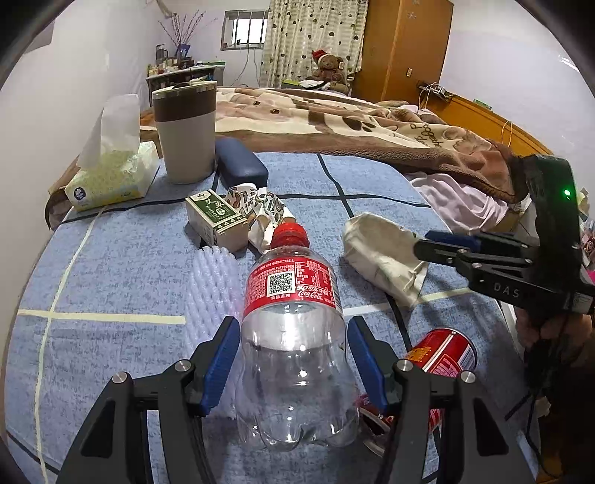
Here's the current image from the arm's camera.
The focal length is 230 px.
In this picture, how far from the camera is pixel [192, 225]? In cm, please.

21.3

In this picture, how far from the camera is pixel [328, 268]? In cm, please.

13.3

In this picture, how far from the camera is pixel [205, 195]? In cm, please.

20.5

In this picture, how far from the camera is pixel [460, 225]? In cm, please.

53.1

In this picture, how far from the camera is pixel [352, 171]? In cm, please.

33.7

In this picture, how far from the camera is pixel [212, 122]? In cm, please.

23.8

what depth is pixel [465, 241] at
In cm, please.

17.1

